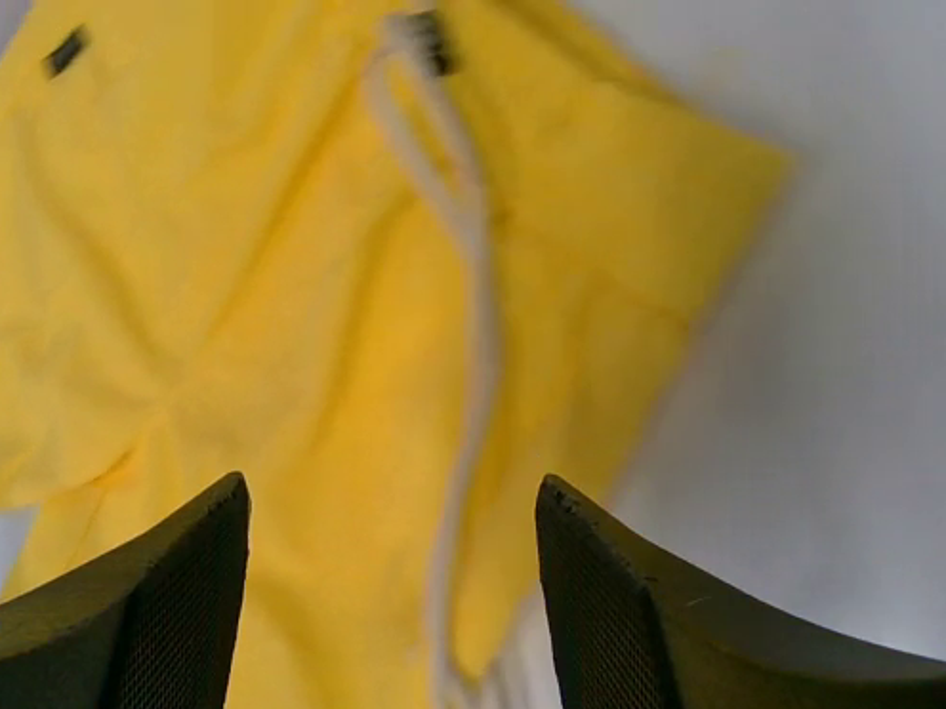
When the yellow cloth at (206, 275) is moved to the drawstring at (407, 39), is the motion up or down in the image? Answer: up
What horizontal direction, left or right, takes the drawstring at (407, 39) to the yellow cloth at (206, 275) in this picture? Answer: left
